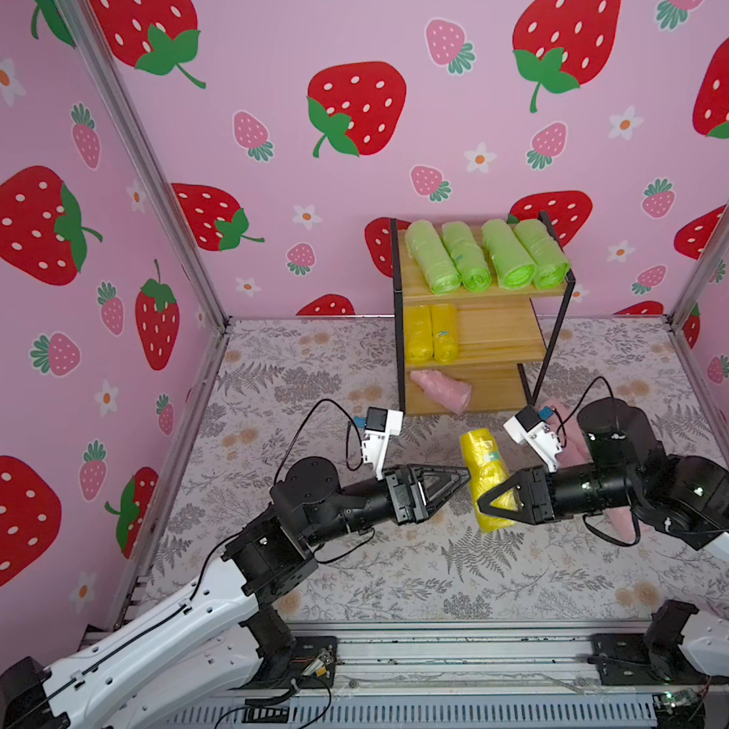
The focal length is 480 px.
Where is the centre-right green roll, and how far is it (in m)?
(549, 264), 0.775 m
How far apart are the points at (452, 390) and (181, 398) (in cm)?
62.7
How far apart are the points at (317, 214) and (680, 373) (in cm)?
91.3
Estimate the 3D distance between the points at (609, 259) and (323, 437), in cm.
77.7
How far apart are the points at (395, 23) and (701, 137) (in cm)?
60.0
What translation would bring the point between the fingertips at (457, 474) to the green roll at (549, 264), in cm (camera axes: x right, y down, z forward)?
15.8, -30.6, 14.2
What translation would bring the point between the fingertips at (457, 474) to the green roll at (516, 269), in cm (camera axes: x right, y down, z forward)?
10.6, -29.9, 15.0
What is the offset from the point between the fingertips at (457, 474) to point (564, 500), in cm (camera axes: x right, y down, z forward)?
12.2, 1.7, -6.3
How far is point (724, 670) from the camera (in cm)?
59.5
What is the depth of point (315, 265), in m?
1.148
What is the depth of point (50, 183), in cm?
70.7
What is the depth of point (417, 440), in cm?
101.2
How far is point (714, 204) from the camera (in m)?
1.038
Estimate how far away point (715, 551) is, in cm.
47.6
